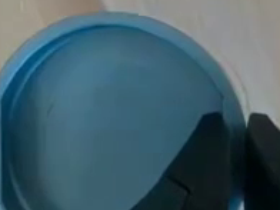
[INFO] point column 112, row 70 camera distance: 116 mm
[INFO] sensor-to-point column 80, row 109 distance: 118 mm
[INFO] range point column 45, row 182 to the can near column 92, row 132: 17 mm
[INFO] the can near column 92, row 132 depth from viewpoint: 118 mm
[INFO] point column 162, row 106 distance from viewpoint: 115 mm
[INFO] point column 146, row 35 vs point column 259, row 149 closest: Point column 259, row 149
